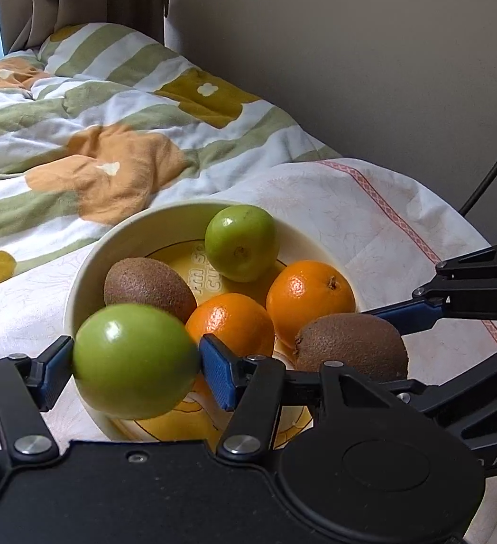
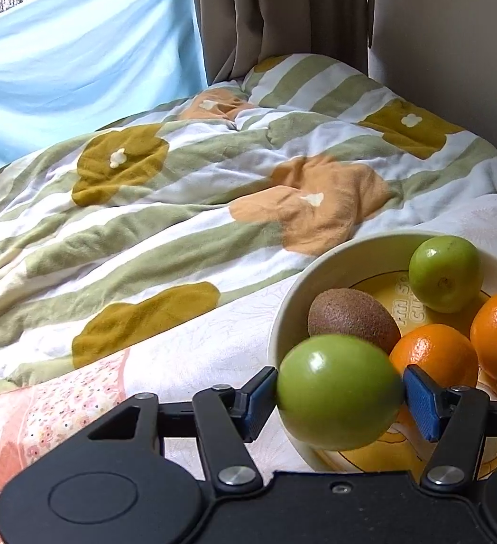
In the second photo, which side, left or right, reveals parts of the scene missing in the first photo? left
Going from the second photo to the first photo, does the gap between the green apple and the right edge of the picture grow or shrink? grow
